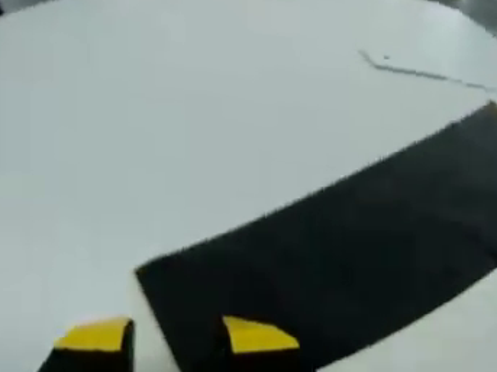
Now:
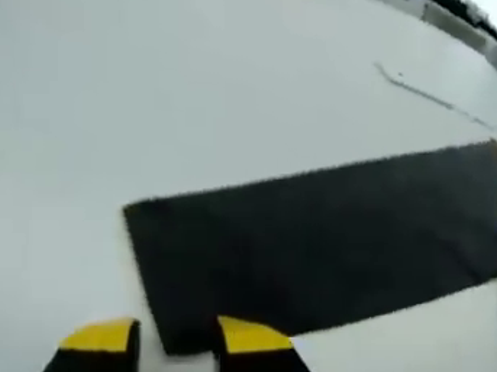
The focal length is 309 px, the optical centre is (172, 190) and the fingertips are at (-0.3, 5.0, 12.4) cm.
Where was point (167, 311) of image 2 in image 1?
[186, 352]
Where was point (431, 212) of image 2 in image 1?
[444, 200]
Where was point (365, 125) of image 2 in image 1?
[362, 122]
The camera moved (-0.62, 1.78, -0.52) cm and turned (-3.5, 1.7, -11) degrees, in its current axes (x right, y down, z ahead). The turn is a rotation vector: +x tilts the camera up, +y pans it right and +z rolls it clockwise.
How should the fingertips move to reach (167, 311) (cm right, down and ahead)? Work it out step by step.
Same point in image 1: (186, 352)
Lens distortion: too large to triangulate
Depth ≈ 13.6 cm
Right of the camera ≈ -0.2 cm
Down from the camera ≈ 5.7 cm
Offset = (right, down, depth) - fingertips = (-0.2, 5.7, 13.6) - (-0.3, 5.0, 12.4) = (0.1, 0.7, 1.2) cm
Between the fingers? maybe
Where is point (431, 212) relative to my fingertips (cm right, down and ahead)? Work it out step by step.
Same point in image 1: (444, 200)
Lens distortion: too large to triangulate
Depth ≈ 17.0 cm
Right of the camera ≈ 19.3 cm
Down from the camera ≈ 1.6 cm
Offset = (right, down, depth) - fingertips = (19.3, 1.6, 17.0) - (-0.3, 5.0, 12.4) = (19.6, -3.4, 4.6) cm
Between the fingers? no
